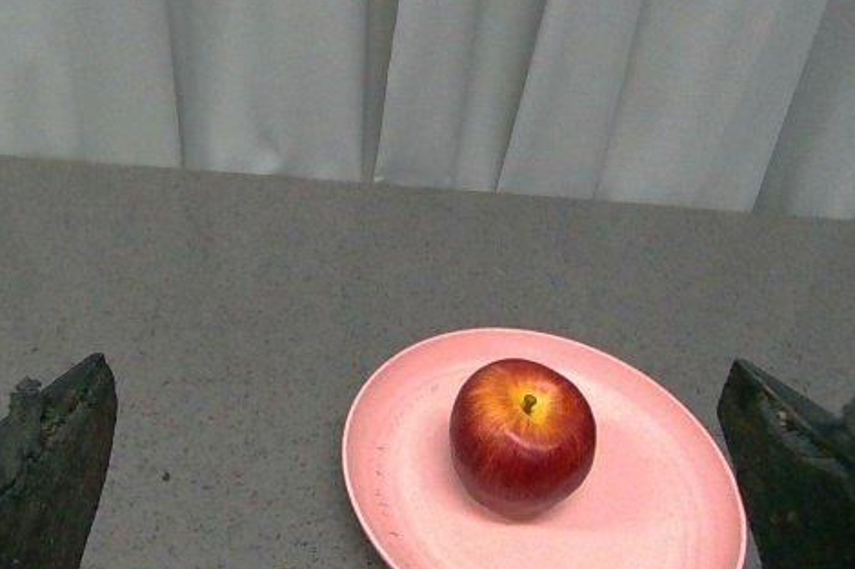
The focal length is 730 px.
(1) How much distance separates the camera from the plate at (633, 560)? (Unit: inches) Number only.
Solution: 15.4
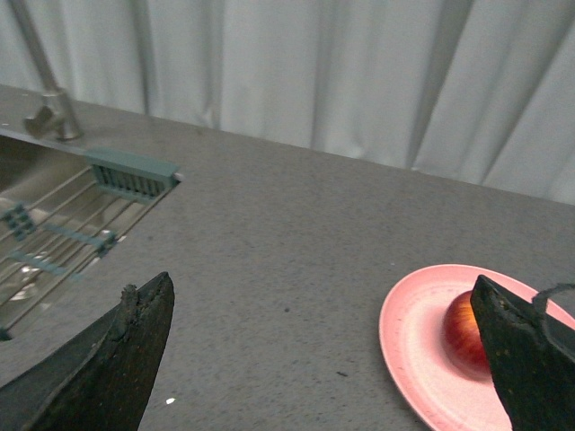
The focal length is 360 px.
(2) How much distance separates the camera from the plate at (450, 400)? (Unit: inches) Number only.
Solution: 13.5
